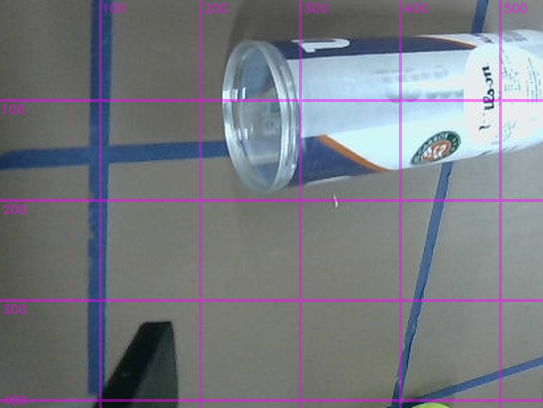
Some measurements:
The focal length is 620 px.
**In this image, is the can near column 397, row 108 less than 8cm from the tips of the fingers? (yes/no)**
no

